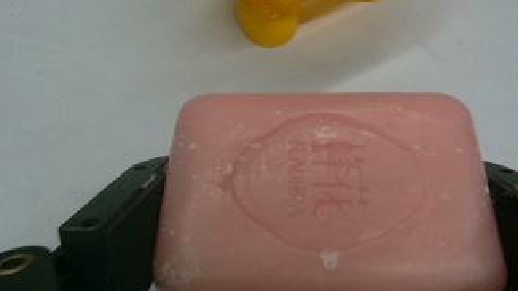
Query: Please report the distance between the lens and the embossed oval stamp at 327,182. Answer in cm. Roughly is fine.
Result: 8 cm
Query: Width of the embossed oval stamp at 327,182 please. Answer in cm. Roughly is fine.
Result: 4 cm
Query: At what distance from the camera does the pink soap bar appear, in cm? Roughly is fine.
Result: 7 cm
